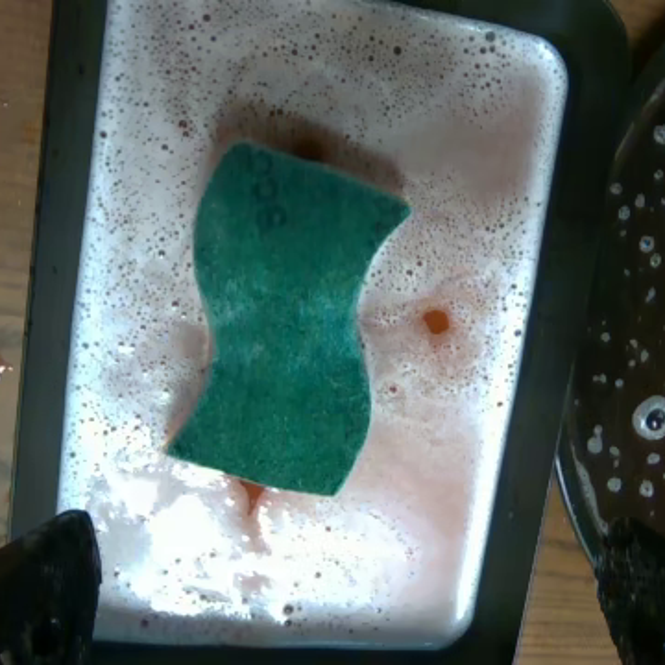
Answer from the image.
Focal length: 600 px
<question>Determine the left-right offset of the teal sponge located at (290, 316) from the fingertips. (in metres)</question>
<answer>0.020 m to the left</answer>
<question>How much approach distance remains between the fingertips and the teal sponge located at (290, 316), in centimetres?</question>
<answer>12.3 cm</answer>
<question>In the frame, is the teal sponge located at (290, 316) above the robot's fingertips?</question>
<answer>yes</answer>
